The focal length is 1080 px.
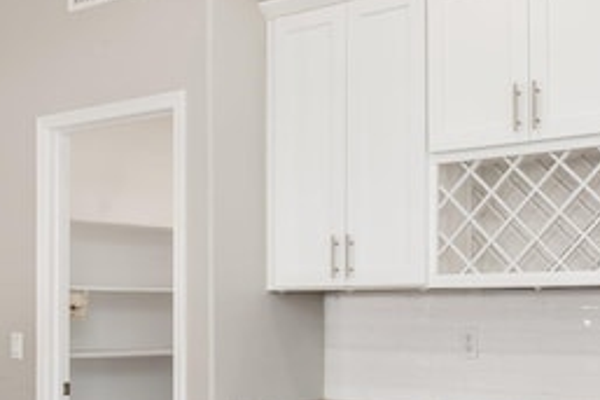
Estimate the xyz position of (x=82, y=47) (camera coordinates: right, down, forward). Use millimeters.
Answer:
(-922, -640, 4607)

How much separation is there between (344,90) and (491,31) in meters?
0.63

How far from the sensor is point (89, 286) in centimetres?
542

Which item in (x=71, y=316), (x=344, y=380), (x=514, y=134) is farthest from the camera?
(x=71, y=316)

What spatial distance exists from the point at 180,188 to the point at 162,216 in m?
1.79

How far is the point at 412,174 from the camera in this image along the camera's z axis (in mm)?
3936

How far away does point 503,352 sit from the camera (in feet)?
13.2

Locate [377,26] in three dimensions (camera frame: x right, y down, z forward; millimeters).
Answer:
(277, -626, 4062)

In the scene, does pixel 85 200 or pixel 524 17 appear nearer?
pixel 524 17

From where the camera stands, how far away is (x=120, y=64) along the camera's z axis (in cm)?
446

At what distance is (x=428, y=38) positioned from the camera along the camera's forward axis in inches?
154

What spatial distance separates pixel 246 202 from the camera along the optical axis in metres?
4.25

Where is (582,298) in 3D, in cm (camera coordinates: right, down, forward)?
(98, 35, 385)

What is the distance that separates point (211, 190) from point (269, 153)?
352mm

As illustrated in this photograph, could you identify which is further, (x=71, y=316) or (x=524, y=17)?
(x=71, y=316)

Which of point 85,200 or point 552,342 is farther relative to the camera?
point 85,200

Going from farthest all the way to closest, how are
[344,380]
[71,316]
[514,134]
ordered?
[71,316]
[344,380]
[514,134]

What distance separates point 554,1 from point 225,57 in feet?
4.09

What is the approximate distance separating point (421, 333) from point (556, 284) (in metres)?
0.80

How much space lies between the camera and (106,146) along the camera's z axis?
18.7 ft

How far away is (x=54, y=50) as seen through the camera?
4723mm

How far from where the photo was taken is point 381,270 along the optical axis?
157 inches

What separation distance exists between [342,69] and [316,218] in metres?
0.57
